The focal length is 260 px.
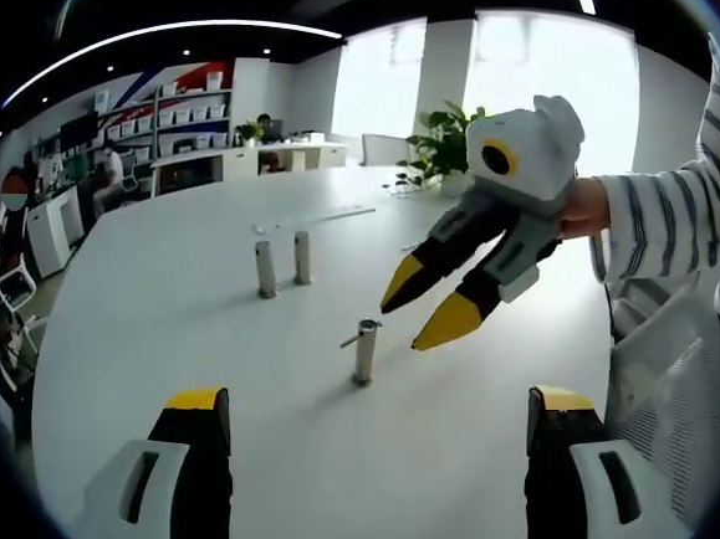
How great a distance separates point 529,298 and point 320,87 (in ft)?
16.07

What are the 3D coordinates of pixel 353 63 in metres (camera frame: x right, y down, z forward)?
(-0.146, -3.188, 3.170)

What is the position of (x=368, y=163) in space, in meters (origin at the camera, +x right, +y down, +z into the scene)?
(0.051, -0.693, 1.622)

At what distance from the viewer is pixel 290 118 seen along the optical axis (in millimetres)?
4660

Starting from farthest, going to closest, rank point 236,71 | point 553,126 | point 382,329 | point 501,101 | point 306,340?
point 236,71
point 501,101
point 382,329
point 306,340
point 553,126

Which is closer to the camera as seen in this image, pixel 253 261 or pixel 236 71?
pixel 253 261

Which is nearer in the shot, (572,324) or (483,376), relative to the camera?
(483,376)

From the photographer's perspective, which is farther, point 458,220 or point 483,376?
point 483,376

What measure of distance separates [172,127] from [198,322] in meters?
4.91

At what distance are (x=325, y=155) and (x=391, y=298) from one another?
10.441 ft

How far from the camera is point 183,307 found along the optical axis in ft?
0.87

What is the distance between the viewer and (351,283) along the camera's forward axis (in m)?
0.34

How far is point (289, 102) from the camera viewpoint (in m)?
4.45

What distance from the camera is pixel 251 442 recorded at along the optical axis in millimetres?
149

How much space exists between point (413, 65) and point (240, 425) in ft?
11.92

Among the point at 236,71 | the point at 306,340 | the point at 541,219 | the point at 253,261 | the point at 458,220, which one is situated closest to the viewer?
the point at 541,219

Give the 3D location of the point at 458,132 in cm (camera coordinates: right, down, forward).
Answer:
(33.3, -48.0, 78.0)

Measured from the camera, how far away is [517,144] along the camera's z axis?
12.5 cm

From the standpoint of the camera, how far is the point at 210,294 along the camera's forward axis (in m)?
0.29

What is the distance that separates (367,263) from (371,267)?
0.01 m

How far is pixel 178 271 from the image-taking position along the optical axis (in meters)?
0.33

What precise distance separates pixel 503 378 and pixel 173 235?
0.60 m

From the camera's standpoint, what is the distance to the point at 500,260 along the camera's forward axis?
0.518 feet
